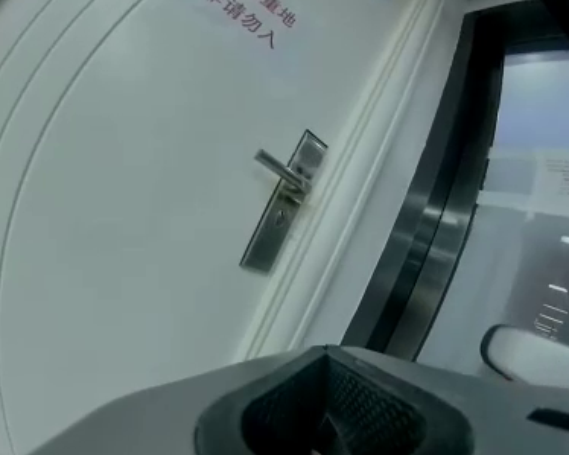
Input: How far from the camera would you say the spot at pixel (329, 52) is? In centimetres, please. Roughly is fine.
Output: 48
Input: Distance of the lock located at (283, 207) from the lens? In centimetres, please. Roughly is fine.
Output: 49
Input: What's nearer the camera in this picture, the spot at pixel (297, 254) or the spot at pixel (452, 55)?
Output: spot at pixel (297, 254)
Input: What is the distance between the lock located at (283, 207) and the spot at pixel (206, 139), measured point to point? In centimetres, please. Roughly is fine.
Output: 20
Input: How much farther away does the spot at pixel (232, 312) sit than the spot at pixel (146, 279)? In centimetres, please. Roughly is fine.
Output: 9
Input: what depth is the spot at pixel (262, 54) at
In centimetres, please. Roughly is fine.
Output: 41
